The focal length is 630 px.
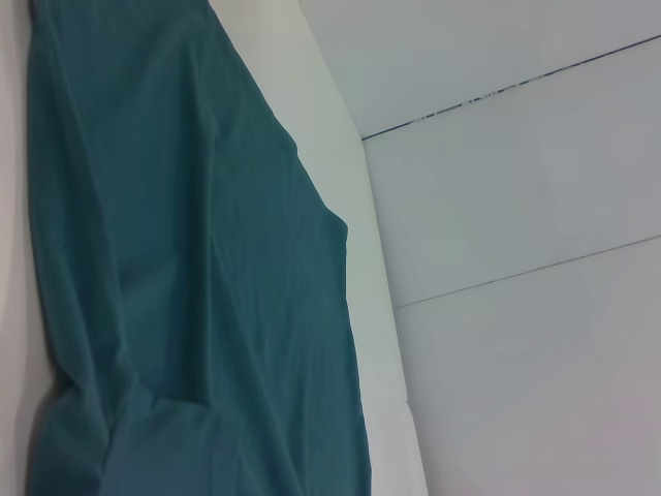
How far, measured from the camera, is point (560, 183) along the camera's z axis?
1083 mm

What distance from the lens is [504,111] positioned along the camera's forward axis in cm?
119.3

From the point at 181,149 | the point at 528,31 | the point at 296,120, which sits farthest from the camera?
the point at 528,31

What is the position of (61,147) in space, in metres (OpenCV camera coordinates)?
(-0.119, -0.048, 0.289)

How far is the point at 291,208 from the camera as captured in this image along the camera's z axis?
0.648 m

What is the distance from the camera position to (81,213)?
283 millimetres

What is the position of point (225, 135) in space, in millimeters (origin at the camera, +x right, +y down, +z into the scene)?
(-81, -96, 520)

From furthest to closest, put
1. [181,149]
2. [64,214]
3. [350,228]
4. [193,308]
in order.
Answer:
[350,228] → [181,149] → [193,308] → [64,214]

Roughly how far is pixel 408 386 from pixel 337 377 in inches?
16.82

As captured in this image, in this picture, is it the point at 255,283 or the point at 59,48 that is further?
the point at 255,283

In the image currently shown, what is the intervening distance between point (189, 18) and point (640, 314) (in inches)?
30.46

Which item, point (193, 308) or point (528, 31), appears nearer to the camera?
point (193, 308)

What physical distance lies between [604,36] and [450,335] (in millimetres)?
594

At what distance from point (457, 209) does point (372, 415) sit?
526 mm

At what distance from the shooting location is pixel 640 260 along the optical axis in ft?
3.205

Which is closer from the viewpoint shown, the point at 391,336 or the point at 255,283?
the point at 255,283

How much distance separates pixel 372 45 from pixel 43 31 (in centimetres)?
85.1

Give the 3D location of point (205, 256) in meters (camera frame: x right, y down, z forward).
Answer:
(-0.072, 0.003, 0.384)

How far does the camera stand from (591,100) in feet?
3.719

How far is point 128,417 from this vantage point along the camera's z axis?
26.0 cm

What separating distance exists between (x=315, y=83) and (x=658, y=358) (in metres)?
0.643

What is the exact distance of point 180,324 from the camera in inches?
13.76

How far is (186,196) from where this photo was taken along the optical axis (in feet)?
1.328
